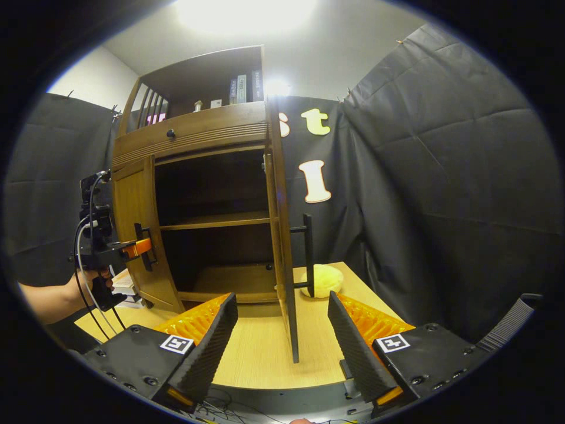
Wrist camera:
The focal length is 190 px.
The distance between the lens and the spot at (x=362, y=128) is 1033 mm.
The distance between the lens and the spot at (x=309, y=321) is 538 mm.
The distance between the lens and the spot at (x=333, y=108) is 1324 mm.
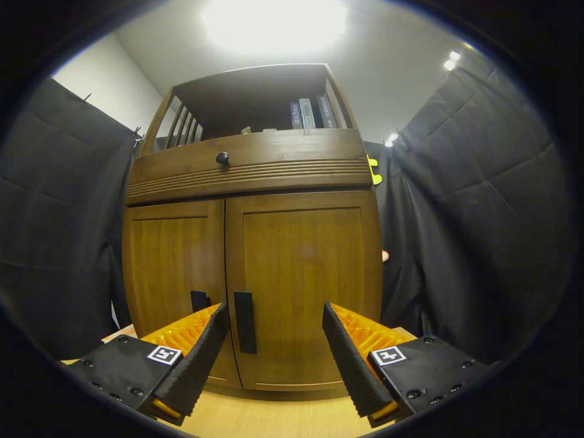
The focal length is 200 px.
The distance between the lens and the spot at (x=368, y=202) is 328 mm.
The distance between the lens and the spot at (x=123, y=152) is 785 mm.
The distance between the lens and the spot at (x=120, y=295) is 806 mm.
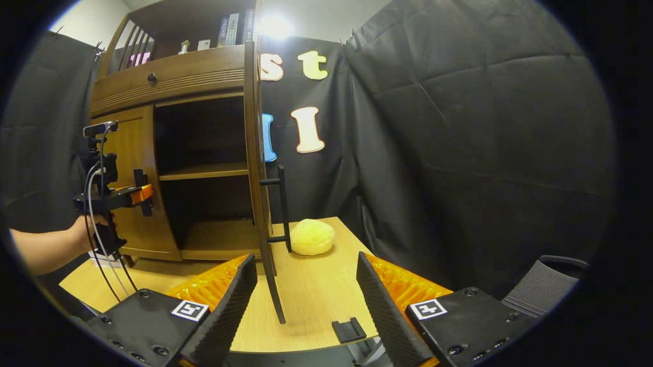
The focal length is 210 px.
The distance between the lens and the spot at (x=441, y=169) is 680 mm.
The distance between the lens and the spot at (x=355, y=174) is 1285 mm.
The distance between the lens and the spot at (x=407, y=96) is 767 mm.
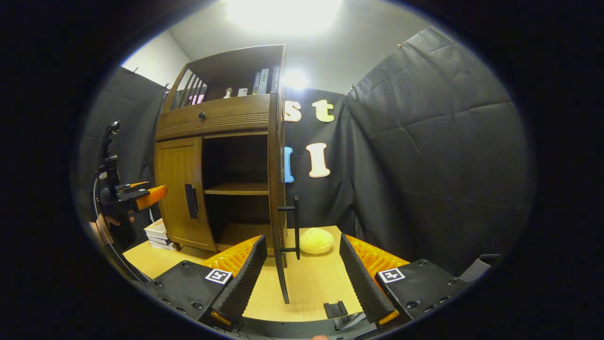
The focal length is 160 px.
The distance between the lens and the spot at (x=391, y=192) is 789 mm.
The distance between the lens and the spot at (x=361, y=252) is 104 mm.
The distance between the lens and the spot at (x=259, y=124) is 458 mm.
